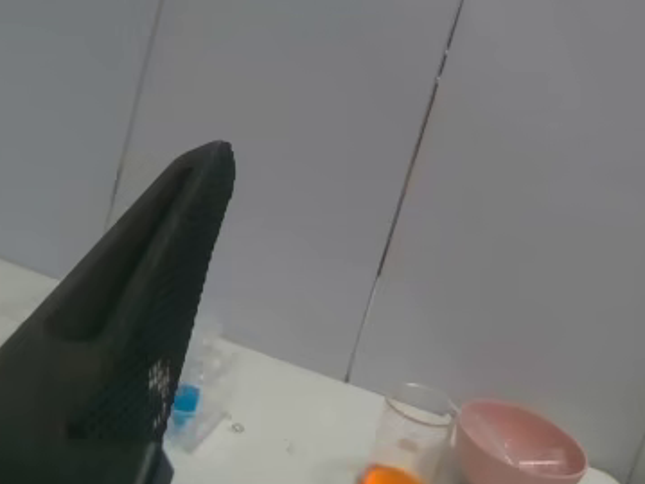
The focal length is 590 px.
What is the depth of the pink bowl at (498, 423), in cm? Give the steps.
True size ≈ 14.9 cm
Edges: (456, 446), (586, 461)
Size in pixels = sqrt((586 - 456)^2 + (461 - 446)^2) = 131 px
Distance from the camera = focal length * true size / size in pixels = 590 * 14.9 / 131 = 67.1 cm
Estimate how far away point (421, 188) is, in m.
0.775
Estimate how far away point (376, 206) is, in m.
0.786
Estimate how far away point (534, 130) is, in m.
0.748
